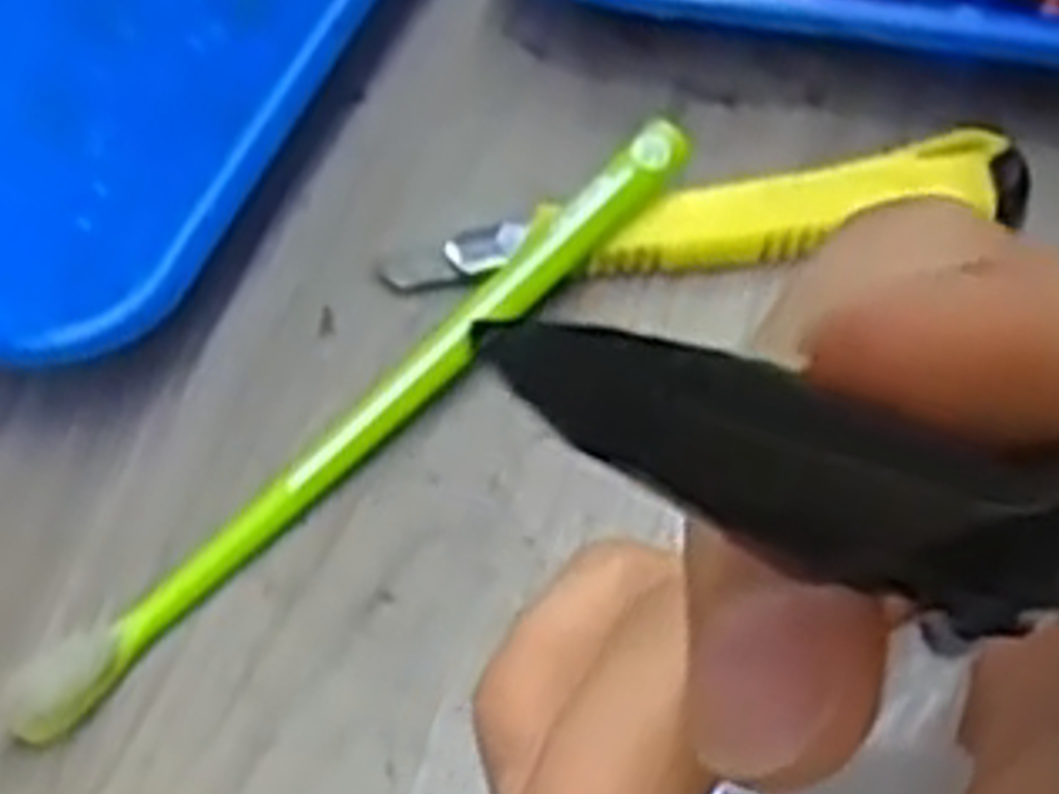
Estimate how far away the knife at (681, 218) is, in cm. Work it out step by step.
Edges: (377, 276), (1030, 169)
Physical size across the line of sight ≈ 14.5 cm
Size in pixels = sqrt((1030 - 377)^2 + (276 - 169)^2) = 662 px
Focal length ≈ 1880 px
Depth = focal length * physical size / size in pixels = 1880 * 14.5 / 662 = 41.2 cm
